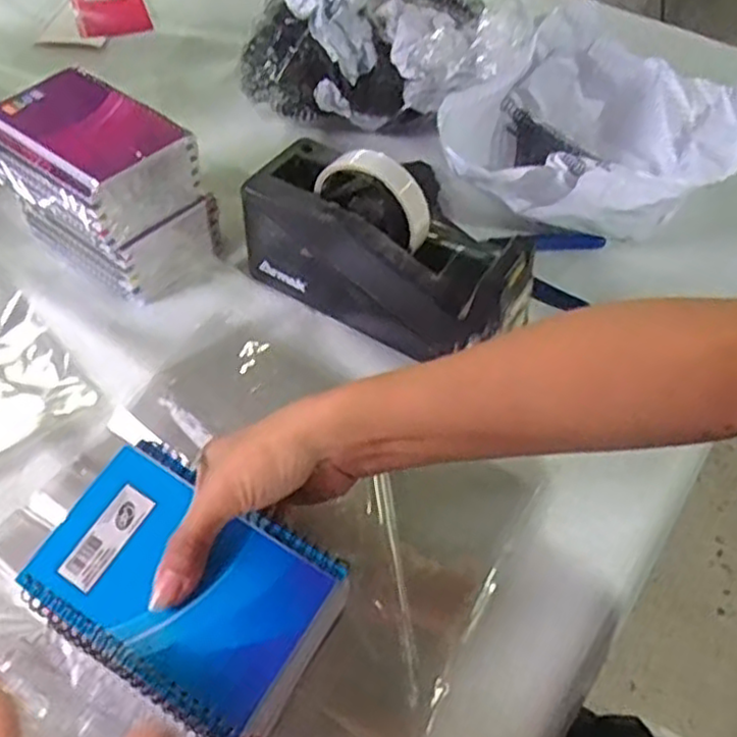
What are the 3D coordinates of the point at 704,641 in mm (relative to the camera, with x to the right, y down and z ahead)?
(547, 443, 1229)

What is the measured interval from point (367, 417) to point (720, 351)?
0.16m

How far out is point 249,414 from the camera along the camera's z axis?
18.95 inches

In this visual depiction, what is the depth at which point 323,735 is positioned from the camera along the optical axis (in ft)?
1.21

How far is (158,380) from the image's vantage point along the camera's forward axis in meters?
0.49

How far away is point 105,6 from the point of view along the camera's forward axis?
2.567 ft

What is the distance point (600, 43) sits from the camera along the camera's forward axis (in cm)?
65.3

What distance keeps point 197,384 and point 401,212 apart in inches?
6.99

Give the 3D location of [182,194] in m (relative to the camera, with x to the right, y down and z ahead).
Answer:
(-0.134, -0.126, 0.519)

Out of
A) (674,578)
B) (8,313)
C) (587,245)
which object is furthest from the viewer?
(674,578)

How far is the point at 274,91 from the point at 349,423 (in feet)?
1.31

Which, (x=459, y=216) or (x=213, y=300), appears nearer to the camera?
(x=213, y=300)

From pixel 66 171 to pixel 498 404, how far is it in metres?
0.32

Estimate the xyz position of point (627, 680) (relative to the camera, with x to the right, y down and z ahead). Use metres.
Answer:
(0.399, 0.480, 1.165)

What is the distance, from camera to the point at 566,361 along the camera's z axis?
321mm

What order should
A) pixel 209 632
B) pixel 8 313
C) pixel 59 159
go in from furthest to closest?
pixel 8 313
pixel 59 159
pixel 209 632

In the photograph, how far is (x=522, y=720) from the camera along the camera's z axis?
1.225 feet

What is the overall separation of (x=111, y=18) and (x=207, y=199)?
388 millimetres

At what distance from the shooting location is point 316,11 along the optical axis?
0.59 m

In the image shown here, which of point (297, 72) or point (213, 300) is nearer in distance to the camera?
point (213, 300)

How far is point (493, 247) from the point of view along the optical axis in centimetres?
60.1

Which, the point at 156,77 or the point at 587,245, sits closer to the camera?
the point at 587,245

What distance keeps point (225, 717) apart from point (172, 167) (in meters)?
0.35
